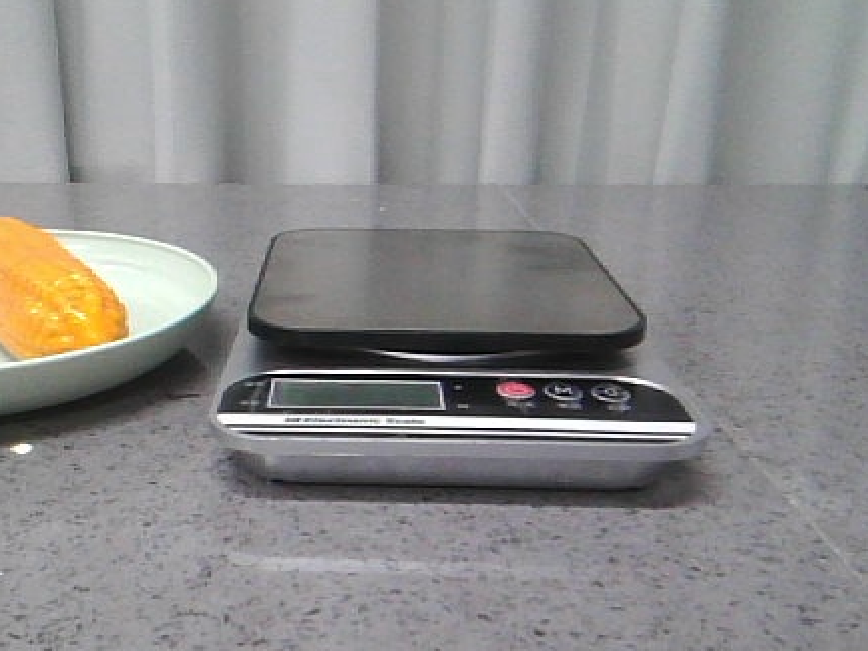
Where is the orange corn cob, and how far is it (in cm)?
(31, 292), 35.1 cm
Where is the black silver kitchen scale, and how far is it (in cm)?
(432, 354), 32.4 cm
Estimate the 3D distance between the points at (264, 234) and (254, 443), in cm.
60.4
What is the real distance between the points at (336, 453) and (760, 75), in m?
0.70
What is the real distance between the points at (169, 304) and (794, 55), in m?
0.62
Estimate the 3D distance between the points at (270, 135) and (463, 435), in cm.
59.4
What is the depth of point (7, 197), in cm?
76.7
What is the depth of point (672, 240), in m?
0.78
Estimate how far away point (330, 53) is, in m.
0.73
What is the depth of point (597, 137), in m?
0.80
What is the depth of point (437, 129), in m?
0.82
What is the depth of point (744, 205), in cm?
83.6
